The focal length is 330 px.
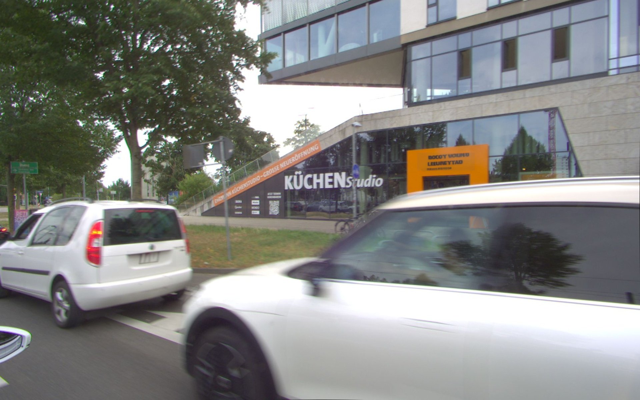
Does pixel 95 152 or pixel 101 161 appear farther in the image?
pixel 101 161

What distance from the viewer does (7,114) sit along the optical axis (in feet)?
40.9

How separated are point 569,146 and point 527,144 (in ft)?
82.9

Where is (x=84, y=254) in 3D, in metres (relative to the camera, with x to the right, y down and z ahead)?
(-2.93, 0.58, 4.06)

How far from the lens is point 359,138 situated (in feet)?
101

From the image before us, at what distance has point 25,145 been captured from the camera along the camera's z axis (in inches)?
552

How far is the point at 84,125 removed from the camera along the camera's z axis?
17.7 meters

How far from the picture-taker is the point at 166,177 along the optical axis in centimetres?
6848

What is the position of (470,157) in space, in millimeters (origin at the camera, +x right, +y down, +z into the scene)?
(7522, -2355, 16438)

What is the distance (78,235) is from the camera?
419cm

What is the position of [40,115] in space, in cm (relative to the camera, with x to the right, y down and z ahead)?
(-1209, -376, 1416)

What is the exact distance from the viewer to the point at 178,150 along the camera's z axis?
71543mm

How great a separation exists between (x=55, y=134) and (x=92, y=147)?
2.80 meters

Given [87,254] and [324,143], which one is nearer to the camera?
[87,254]

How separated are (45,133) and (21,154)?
1.24 metres

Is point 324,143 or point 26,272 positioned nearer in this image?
point 26,272

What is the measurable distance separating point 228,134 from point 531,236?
9631 millimetres

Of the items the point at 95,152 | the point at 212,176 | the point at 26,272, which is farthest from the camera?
the point at 212,176

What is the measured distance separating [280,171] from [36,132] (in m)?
13.7

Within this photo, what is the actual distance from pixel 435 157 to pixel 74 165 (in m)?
17.6

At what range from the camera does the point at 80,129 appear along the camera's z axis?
1507 centimetres

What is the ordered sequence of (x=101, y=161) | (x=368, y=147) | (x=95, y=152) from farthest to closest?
(x=368, y=147)
(x=101, y=161)
(x=95, y=152)

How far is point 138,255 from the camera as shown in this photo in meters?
4.46
